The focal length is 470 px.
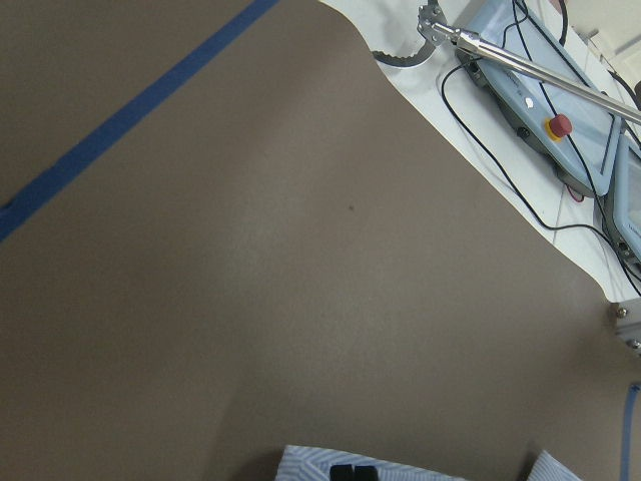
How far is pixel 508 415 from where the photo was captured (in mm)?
291

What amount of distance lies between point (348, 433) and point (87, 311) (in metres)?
0.132

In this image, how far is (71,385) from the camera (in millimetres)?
175

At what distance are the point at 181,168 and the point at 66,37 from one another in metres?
0.081

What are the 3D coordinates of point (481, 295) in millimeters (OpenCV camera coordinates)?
(109, 35, 317)

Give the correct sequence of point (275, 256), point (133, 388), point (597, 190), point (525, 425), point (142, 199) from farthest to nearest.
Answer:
point (597, 190)
point (525, 425)
point (275, 256)
point (142, 199)
point (133, 388)

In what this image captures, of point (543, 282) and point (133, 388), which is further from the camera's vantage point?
point (543, 282)

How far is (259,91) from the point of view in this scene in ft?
0.897

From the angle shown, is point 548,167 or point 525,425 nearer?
point 525,425

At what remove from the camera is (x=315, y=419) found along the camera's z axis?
0.728 ft

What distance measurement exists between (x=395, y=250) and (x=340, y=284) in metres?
0.051

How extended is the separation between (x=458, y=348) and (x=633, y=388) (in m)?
0.197

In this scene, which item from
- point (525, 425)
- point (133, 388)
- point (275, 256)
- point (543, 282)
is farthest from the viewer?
point (543, 282)

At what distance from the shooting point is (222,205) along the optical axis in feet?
0.772

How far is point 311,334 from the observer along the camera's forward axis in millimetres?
237

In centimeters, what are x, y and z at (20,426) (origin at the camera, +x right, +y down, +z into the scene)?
(-10.5, 6.4, 16.2)

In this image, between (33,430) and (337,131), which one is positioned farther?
(337,131)

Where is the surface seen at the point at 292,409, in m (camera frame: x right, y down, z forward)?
(-0.013, 0.078, 0.218)

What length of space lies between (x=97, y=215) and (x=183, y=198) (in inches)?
1.57

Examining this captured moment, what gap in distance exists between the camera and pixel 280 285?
238 mm

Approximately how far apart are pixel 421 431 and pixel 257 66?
22.9 centimetres

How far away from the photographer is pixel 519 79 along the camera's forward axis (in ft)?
2.016

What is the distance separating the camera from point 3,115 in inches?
7.66
